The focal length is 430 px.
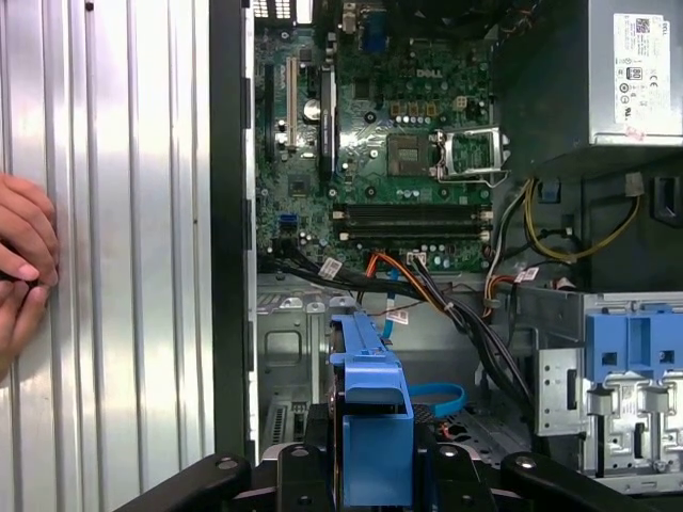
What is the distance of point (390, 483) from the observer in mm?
123

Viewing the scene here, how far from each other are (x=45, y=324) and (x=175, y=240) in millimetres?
153

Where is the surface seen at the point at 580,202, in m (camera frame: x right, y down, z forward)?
(0.261, -0.064, 0.455)

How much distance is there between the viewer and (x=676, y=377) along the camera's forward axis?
11.73 inches

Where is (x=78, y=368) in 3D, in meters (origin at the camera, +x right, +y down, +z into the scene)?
(-0.261, 0.108, 0.420)

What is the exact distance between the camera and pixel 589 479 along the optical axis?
0.332ft

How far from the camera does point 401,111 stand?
0.426 m

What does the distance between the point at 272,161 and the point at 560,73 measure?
258 mm

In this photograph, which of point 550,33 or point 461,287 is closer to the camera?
point 550,33

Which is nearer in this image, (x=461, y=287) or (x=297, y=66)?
(x=297, y=66)

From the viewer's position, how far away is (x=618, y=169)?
0.375 meters

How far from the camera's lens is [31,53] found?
414 mm

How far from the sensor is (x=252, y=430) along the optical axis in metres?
0.268

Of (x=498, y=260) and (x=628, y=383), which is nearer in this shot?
(x=628, y=383)

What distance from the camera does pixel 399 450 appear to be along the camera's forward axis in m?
0.124

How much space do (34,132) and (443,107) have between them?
409mm

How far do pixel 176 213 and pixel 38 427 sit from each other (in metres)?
0.252
